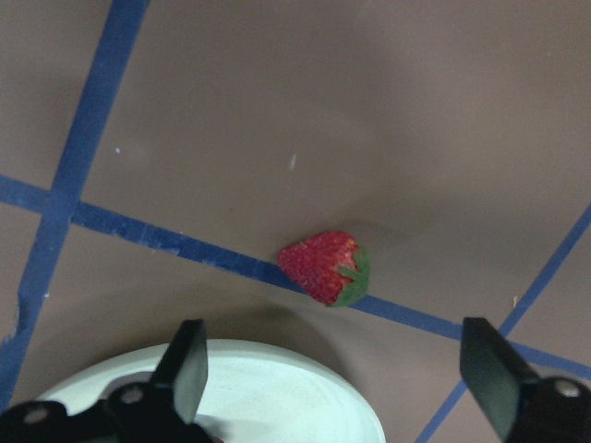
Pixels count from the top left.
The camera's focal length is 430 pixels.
Q1. If we drive the gripper forward 0.02 m, do the fingertips go past the point where they'd be even with the plate at pixel (x=268, y=392)? (Y/N)
A1. N

Q2. left or right: the plate at pixel (x=268, y=392) position relative to gripper in the image?
A2. Left

Q3. As seen in this image, should the gripper go up or down to move toward the plate at pixel (x=268, y=392)?
A3. Down

Q4. Is the strawberry at pixel (x=325, y=268) within 0.05 m of the axis the gripper points along? (Y/N)
A4. Y

